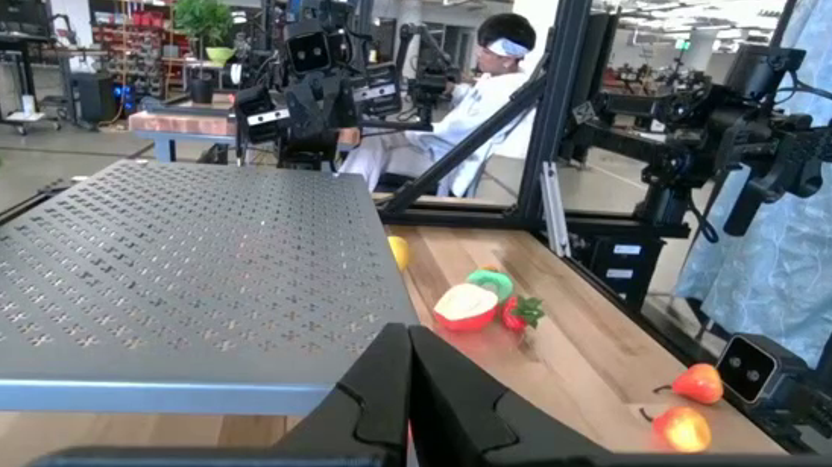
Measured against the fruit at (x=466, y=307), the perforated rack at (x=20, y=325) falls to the left in the image.
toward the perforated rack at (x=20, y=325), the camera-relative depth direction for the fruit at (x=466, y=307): closer
